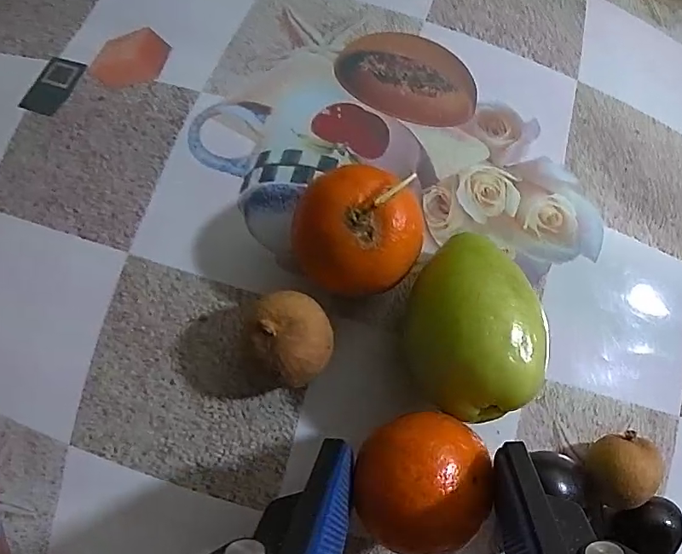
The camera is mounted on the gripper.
Q1. Find the depth of pixel (x=260, y=320). Tell me briefly.
A1. The depth is 13.5 centimetres.

Q2. Estimate the camera's range to pixel (x=673, y=196). Tell me briefly.
A2. It's roughly 18.5 centimetres from the lens.

Q3. quick check: pixel (x=404, y=37) or pixel (x=438, y=257) closer to cam? Tell me briefly.
A3. It looks like pixel (x=438, y=257) is nearer.

Q4. Give me the depth of pixel (x=599, y=120). Tell me briefly.
A4. Depth: 18.9 centimetres.

Q5. Depth of pixel (x=630, y=67) from the viewer? Tell me briefly.
A5. About 19.9 centimetres.

Q6. Not the pixel distance, the real one: how far is pixel (x=611, y=133) from pixel (x=404, y=37)? Tell me briefly.
A6. It comes to 9.2 centimetres.

Q7. How far into the scene is pixel (x=611, y=133), counting from the camera? Tell me briefly.
A7. 18.8 centimetres, roughly.

Q8. If you measured straight from pixel (x=599, y=120) to pixel (x=438, y=257) with a ruler, what would you get? Tell me briefly.
A8. About 11.0 centimetres.

